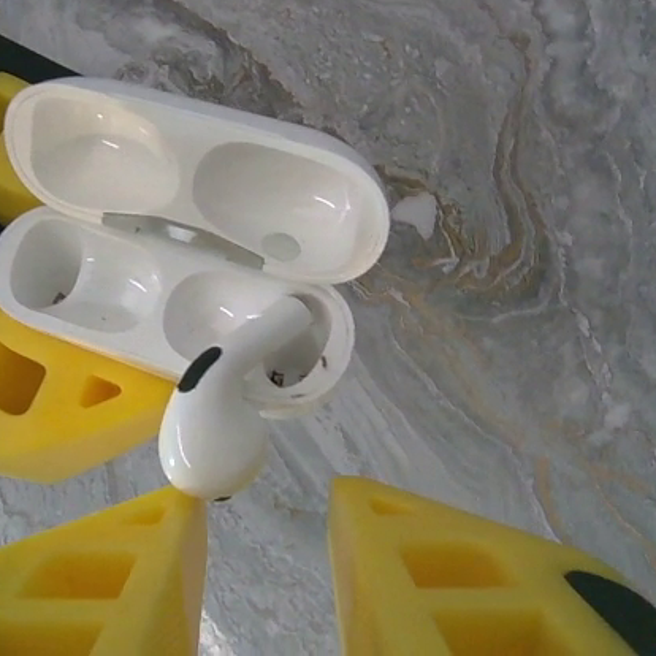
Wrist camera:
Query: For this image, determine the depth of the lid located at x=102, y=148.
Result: 3.7 in, roughly.
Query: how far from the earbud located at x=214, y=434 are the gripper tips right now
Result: Around 0.7 in to the earbud located at x=214, y=434.
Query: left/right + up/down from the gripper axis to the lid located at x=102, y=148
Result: It's 1.0 in left and 1.9 in up.
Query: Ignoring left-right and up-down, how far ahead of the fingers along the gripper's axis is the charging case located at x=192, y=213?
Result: About 0.8 in.
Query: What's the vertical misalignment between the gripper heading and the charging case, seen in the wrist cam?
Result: About 1.6 in up.
